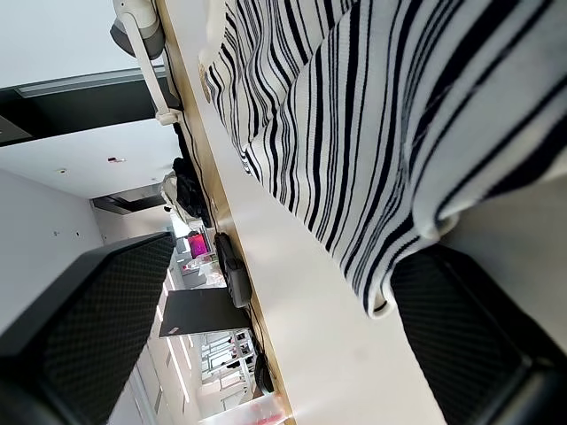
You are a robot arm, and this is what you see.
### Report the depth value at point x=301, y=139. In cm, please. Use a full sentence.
The range from the camera to point x=301, y=139 is 12.5 centimeters.

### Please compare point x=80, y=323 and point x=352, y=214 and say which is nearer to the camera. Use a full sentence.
The nearer to the camera, of point x=80, y=323 and point x=352, y=214, is point x=80, y=323.

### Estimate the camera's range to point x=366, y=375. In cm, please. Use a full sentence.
The depth of point x=366, y=375 is 15.1 centimeters.

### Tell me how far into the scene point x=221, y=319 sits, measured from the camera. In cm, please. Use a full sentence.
The camera's distance to point x=221, y=319 comes out to 80.6 centimeters.

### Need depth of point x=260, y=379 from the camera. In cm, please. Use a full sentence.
Point x=260, y=379 is at a depth of 67.1 centimeters.

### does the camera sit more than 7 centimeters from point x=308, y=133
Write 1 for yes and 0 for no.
1

